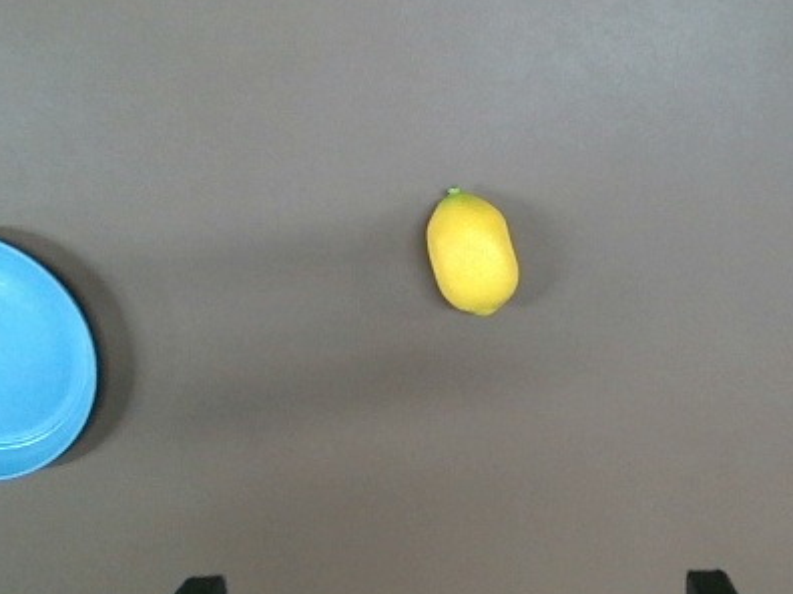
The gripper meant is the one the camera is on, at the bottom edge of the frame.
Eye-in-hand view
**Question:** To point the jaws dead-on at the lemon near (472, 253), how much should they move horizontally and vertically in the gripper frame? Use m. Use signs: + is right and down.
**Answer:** (-0.011, -0.048)

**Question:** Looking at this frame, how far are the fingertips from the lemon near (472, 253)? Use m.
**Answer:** 0.379

